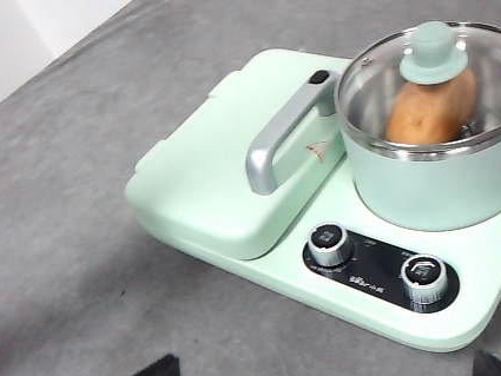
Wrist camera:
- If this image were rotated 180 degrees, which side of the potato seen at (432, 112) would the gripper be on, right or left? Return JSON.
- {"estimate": "right"}
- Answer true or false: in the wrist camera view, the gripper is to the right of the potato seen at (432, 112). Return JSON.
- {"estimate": "false"}
